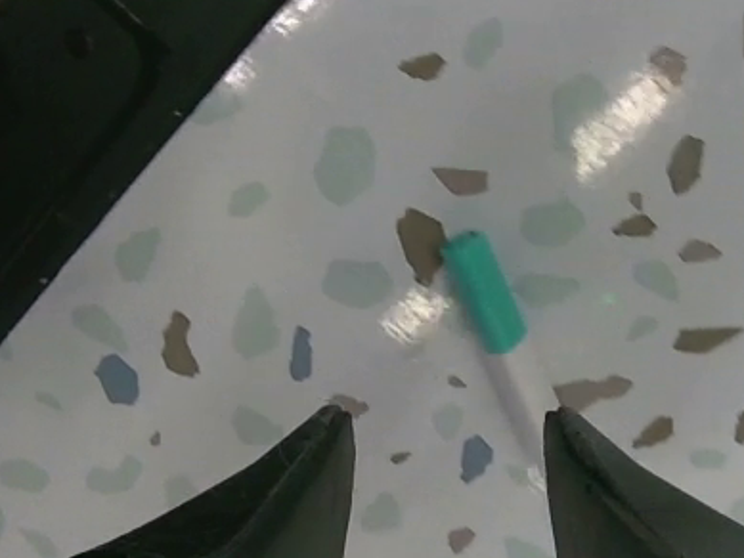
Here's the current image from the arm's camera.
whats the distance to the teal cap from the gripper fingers 2.0 inches.
